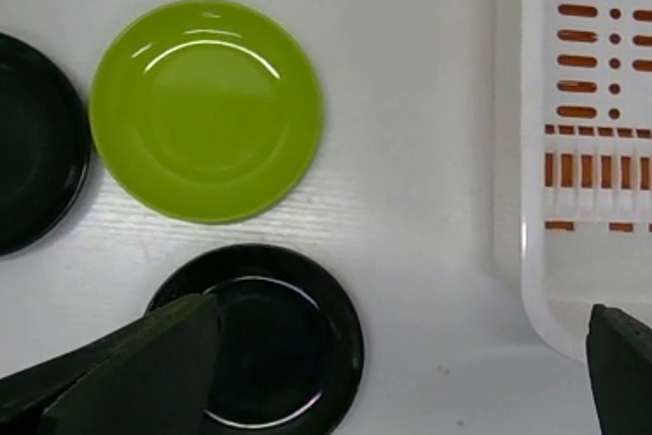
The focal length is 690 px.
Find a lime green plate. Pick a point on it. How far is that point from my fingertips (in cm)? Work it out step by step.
Where the fingertips would meet: at (398, 315), depth ~ 14.9 cm
Lime green plate: at (207, 93), depth ~ 47.1 cm
Ahead = object depth - fingertip depth = 47.1 - 14.9 = 32.2 cm
Right of the fingertips ~ -14.5 cm
Down from the fingertips ~ -11.7 cm
Distance = sqrt(ahead**2 + right**2 + down**2) = sqrt(32.2**2 + (-14.5)**2 + (-11.7)**2) = 37.2 cm
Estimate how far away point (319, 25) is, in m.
0.49
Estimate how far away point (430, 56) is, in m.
0.50
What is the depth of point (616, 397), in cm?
12.5
